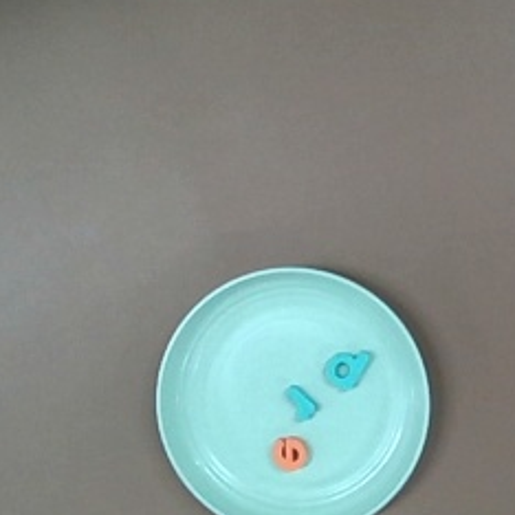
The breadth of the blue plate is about 19.7 centimetres.
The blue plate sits 63.0 centimetres from the camera.
